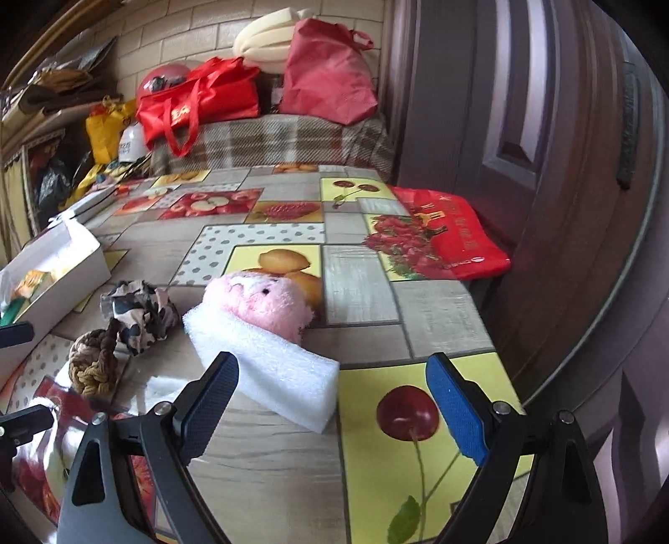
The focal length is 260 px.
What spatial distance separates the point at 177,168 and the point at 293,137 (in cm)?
37.8

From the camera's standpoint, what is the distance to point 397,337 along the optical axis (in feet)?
0.595

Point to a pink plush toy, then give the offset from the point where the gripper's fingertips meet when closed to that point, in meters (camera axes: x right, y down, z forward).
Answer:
(259,303), offset (-0.043, -0.025, 0.019)

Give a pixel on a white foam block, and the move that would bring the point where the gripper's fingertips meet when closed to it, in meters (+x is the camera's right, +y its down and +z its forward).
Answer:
[267, 368], offset (-0.030, 0.003, -0.017)

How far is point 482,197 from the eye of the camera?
534 mm

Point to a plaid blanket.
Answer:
(284, 142)

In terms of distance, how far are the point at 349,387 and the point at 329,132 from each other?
24.20 inches

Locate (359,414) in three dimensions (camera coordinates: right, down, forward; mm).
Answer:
(16, 76, 136)

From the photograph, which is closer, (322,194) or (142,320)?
(142,320)

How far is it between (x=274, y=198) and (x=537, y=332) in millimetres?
489

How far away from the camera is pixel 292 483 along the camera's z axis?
0.101 metres

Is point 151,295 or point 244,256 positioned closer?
point 151,295

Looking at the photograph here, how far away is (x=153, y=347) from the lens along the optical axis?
160mm

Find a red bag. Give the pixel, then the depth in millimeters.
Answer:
[452, 238], 525 millimeters

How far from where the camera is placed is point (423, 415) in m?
0.133

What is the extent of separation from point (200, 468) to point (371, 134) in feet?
2.273

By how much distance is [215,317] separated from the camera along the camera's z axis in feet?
0.423

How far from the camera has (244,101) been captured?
0.563m

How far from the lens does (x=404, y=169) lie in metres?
0.639

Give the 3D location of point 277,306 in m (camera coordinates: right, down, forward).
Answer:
(-0.032, 0.014, 0.149)

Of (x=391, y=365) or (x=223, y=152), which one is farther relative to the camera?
(x=223, y=152)
